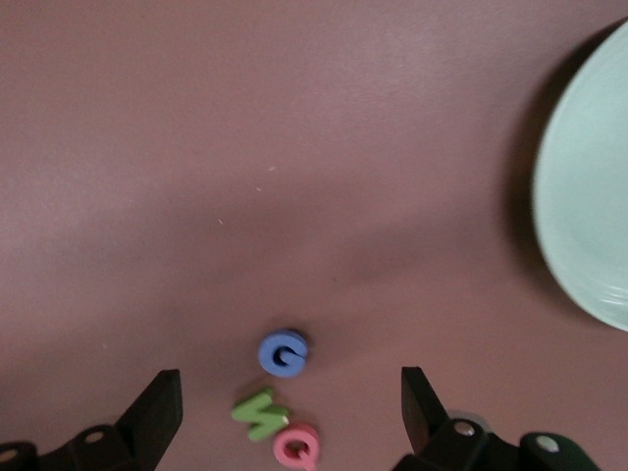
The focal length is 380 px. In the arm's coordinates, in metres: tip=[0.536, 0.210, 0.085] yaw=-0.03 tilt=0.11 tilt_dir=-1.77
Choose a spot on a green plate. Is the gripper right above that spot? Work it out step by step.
Green plate: pixel (588, 226)
Going straight down, the gripper lands at: (300, 297)
Offset right in the image ≈ 0.181 m
Offset up in the image ≈ 0.047 m
Image right, in the arm's axes = (cos(yaw), sin(yaw)) = (cos(-0.03), sin(-0.03)) = (1.000, -0.030)
Image up, in the arm's axes = (-sin(yaw), cos(yaw)) = (0.030, 1.000)
Move = offset right × image right + offset up × image up = 0.181 × (1.000, -0.030) + 0.047 × (0.030, 1.000) = (0.182, 0.042) m
New position = tip + move = (0.536, 0.210) + (0.182, 0.042) = (0.718, 0.252) m
Distance to move = √(0.182² + 0.042²) = 0.187 m
Lined up (within 0.02 m)? 0.187 ≥ 0.02, so no
